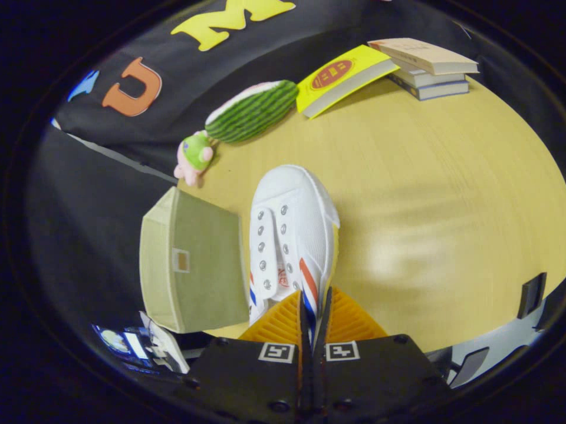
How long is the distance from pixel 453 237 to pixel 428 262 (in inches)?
2.32

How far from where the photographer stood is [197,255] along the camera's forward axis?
30.5 centimetres

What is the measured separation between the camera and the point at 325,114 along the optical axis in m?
0.405

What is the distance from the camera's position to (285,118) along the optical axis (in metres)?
0.488

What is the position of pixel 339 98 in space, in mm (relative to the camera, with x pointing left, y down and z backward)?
(-116, -297, -342)

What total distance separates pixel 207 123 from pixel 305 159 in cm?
31.1

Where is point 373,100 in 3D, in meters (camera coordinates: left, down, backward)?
(-0.207, -0.317, -0.344)

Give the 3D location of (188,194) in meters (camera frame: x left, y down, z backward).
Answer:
(0.184, -0.038, -0.333)

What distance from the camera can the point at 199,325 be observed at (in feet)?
0.782

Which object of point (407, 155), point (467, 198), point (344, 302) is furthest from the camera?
point (407, 155)

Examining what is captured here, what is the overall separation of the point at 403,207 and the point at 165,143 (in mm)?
983

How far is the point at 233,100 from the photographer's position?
391 mm

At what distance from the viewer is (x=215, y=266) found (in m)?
0.330

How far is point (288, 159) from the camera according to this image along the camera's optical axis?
41.5 centimetres

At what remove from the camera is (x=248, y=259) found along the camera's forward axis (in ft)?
1.243

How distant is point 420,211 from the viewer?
0.227 m

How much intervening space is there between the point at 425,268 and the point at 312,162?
304 millimetres

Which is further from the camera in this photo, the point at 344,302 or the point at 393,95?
the point at 393,95

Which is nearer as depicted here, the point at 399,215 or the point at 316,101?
the point at 399,215

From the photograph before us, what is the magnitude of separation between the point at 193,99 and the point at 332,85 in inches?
21.65

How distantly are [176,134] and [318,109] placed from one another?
668 mm

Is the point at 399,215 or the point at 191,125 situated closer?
the point at 399,215

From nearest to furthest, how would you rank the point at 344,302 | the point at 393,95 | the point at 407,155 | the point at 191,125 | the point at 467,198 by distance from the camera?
the point at 344,302
the point at 467,198
the point at 407,155
the point at 393,95
the point at 191,125
